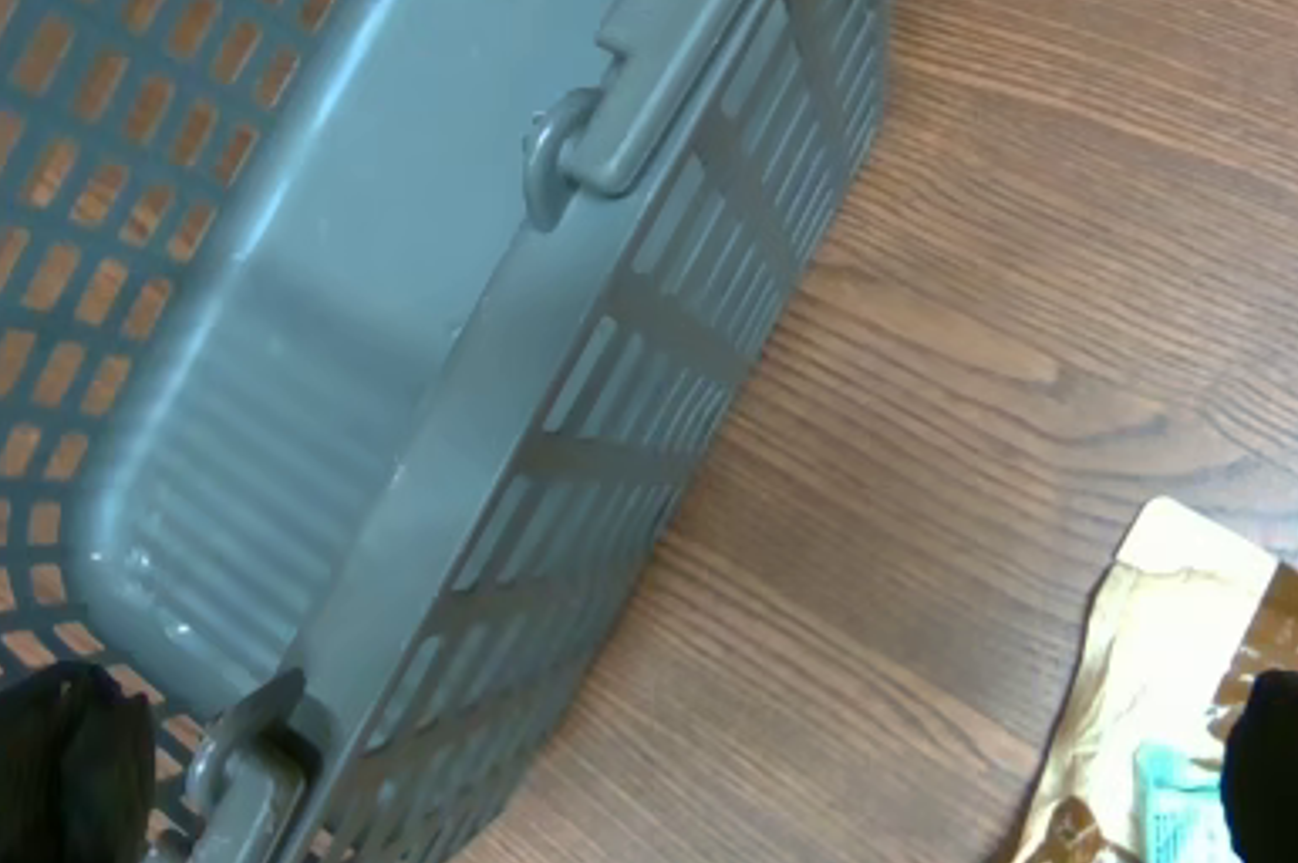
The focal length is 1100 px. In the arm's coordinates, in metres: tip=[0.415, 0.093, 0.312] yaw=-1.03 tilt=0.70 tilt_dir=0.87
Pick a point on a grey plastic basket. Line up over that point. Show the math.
Grey plastic basket: pixel (163, 352)
Spot straight below the gripper: (880, 608)
Offset right in the picture ~ -0.295 m
Offset up in the picture ~ 0.100 m
Picture right, in the arm's axes = (cos(yaw), sin(yaw)) = (cos(-1.03), sin(-1.03)) = (0.515, -0.857)
Picture up, in the arm's axes = (-sin(yaw), cos(yaw)) = (0.857, 0.515)
Move = offset right * picture right + offset up * picture up = -0.295 * (0.515, -0.857) + 0.100 * (0.857, 0.515) = (-0.066, 0.304) m
New position = tip + move = (0.415, 0.093) + (-0.066, 0.304) = (0.349, 0.397) m
Length of the move = sqrt((-0.066)**2 + 0.304**2) = 0.311 m
Lined up to begin with (within 0.02 m)? 0.311 >= 0.02, so no
